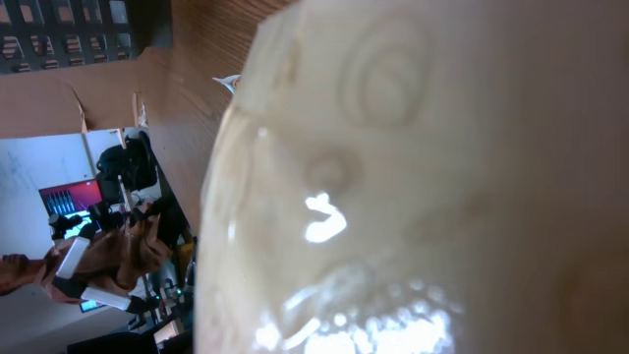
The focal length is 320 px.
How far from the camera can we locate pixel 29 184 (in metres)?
3.870

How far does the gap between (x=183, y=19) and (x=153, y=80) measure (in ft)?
0.813

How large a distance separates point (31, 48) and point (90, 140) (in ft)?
15.340

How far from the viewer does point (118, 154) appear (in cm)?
392.0

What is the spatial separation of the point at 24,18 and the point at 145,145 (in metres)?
4.253

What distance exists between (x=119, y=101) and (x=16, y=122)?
0.185 metres

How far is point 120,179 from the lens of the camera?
3.220m

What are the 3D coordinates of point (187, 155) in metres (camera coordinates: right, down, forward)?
(-0.173, -0.027, 0.441)

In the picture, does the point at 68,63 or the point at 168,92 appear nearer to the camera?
the point at 68,63

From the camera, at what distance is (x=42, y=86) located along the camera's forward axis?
62.1 centimetres

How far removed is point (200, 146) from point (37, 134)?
0.518 metres

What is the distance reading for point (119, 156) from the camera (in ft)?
12.696

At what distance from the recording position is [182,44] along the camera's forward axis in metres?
0.348

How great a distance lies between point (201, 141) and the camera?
362mm

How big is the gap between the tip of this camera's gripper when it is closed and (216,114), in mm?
242

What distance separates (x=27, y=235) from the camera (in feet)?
12.200

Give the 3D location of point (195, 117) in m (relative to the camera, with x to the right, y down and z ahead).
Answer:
(-0.134, -0.067, 0.366)

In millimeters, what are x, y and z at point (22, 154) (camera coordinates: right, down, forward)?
(-3565, -254, 3885)

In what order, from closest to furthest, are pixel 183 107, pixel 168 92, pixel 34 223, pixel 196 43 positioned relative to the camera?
pixel 196 43
pixel 183 107
pixel 168 92
pixel 34 223

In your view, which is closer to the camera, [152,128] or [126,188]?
[152,128]

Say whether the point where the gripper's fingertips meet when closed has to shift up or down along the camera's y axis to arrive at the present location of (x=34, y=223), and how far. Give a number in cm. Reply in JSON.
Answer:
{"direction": "down", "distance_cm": 54.1}

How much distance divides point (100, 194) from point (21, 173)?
1.995 m

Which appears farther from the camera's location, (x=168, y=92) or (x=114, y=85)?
(x=114, y=85)

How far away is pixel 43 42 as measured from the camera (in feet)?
0.989

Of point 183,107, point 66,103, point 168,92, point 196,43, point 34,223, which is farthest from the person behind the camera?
point 34,223

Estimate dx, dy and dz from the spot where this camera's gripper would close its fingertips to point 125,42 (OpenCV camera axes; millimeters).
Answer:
(-199, -177, 243)
